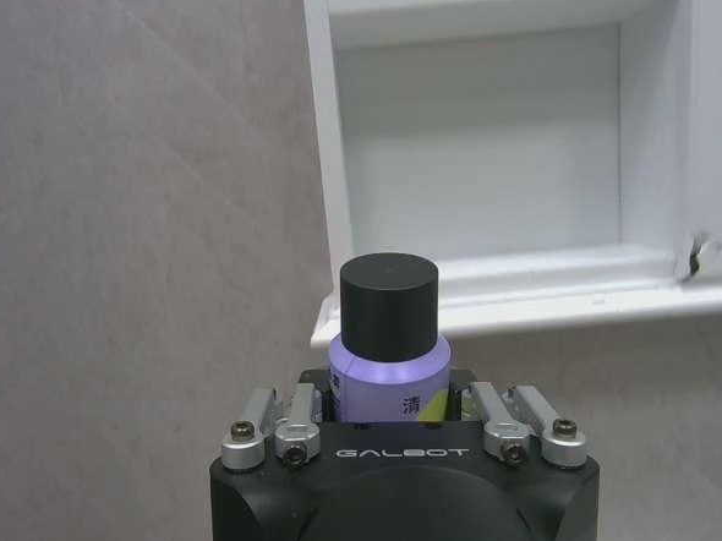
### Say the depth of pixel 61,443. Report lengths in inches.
About 20.3 inches.

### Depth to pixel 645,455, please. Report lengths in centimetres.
Estimated at 51.3 centimetres.

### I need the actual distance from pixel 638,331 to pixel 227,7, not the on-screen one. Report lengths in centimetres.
51.3 centimetres

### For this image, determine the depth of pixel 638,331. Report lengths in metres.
Approximately 0.489 metres.

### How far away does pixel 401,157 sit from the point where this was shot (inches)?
Pixel 401,157 sits about 18.3 inches away.

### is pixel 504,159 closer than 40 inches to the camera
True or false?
true

